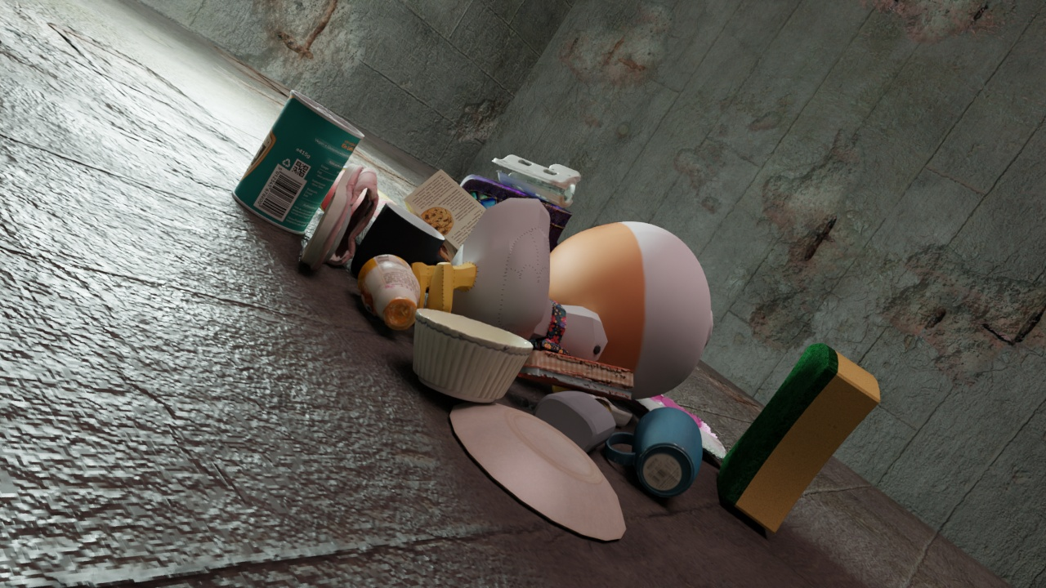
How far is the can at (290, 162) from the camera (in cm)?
92.3
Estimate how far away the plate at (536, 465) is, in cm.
67.7
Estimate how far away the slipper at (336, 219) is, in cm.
90.3
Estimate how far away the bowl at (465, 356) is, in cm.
70.9
